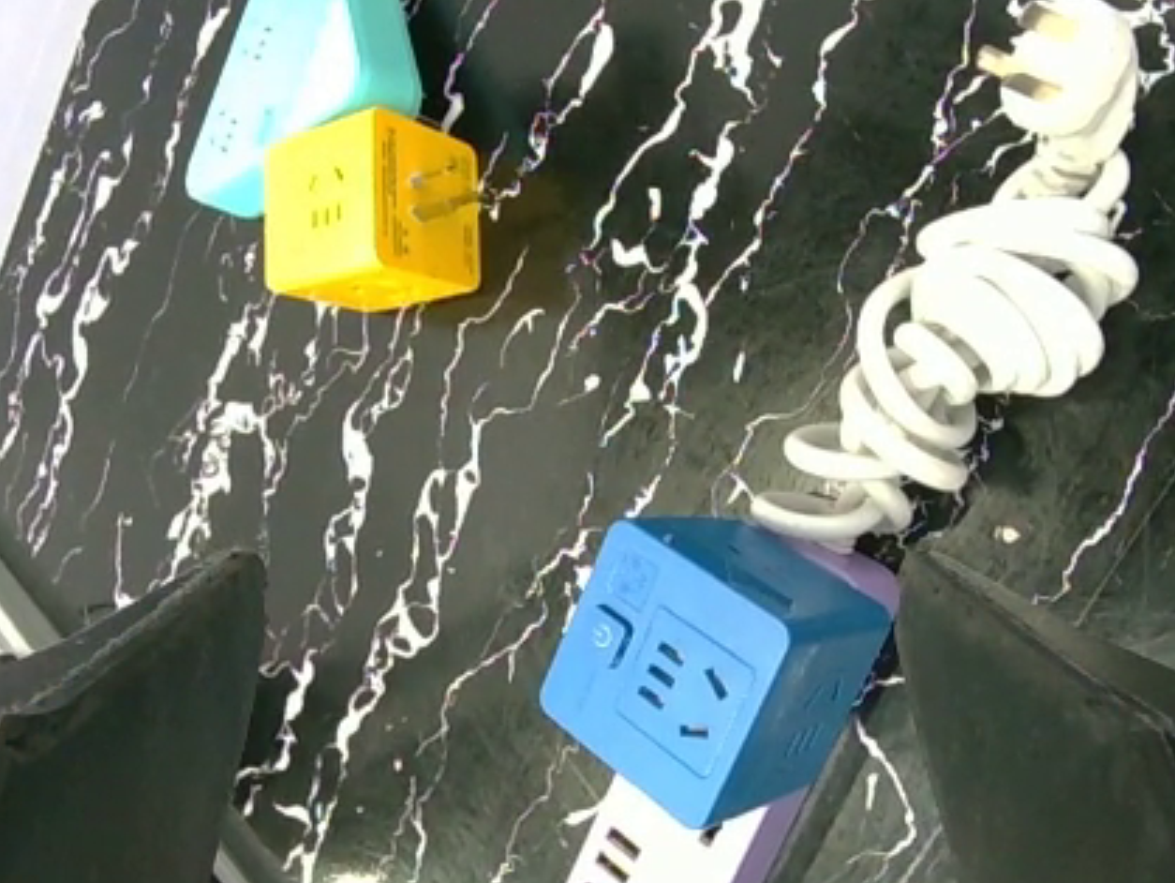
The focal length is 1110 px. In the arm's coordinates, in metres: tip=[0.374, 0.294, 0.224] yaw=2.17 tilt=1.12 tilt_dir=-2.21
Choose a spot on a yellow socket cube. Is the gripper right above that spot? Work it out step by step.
Yellow socket cube: pixel (369, 192)
Going straight down, the gripper lands at: (986, 585)
Gap right in the picture ≈ -0.188 m
Gap up in the picture ≈ 0.139 m
Picture right, in the arm's axes = (cos(yaw), sin(yaw)) = (cos(2.17), sin(2.17)) = (-0.564, 0.826)
Picture up, in the arm's axes = (-sin(yaw), cos(yaw)) = (-0.826, -0.564)
Move = gap right × picture right + gap up × picture up = -0.188 × (-0.564, 0.826) + 0.139 × (-0.826, -0.564) = (-0.009, -0.234) m
New position = tip + move = (0.374, 0.294) + (-0.009, -0.234) = (0.365, 0.060) m
Length of the move = √((-0.009)² + (-0.234)²) = 0.234 m
Lined up (within 0.02 m)? 0.234 ≥ 0.02, so no
